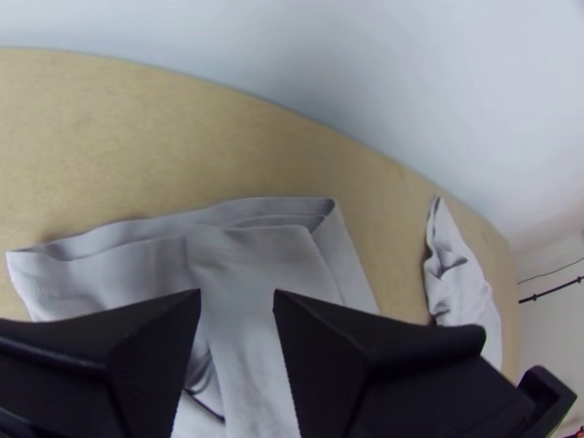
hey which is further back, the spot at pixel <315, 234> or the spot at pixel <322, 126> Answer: spot at pixel <322, 126>
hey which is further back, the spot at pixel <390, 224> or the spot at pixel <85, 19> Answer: spot at pixel <390, 224>
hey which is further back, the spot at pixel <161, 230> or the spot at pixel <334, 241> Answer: spot at pixel <334, 241>
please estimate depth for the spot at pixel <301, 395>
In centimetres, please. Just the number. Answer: 7.2
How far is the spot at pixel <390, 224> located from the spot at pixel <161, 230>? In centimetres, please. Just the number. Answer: 19.8
